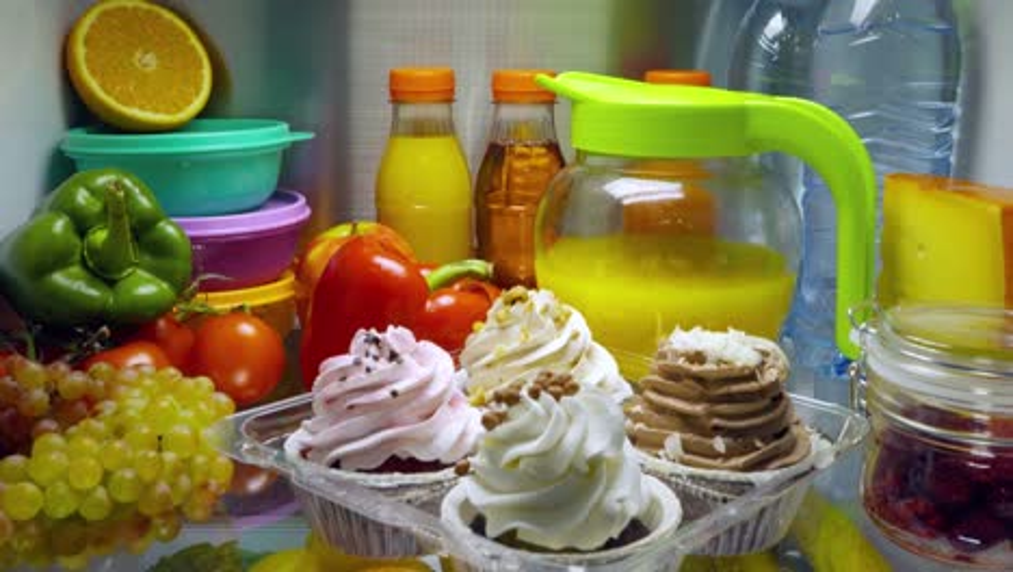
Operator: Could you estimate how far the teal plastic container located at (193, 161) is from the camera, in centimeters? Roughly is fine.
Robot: 110
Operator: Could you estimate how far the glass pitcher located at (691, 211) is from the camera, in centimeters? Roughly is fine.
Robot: 101
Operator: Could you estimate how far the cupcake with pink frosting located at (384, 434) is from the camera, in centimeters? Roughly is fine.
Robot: 89
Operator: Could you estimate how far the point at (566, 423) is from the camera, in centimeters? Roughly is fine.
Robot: 82
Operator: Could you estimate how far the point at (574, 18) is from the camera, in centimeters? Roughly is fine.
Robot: 121
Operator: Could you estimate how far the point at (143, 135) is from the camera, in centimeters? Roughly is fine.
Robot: 112
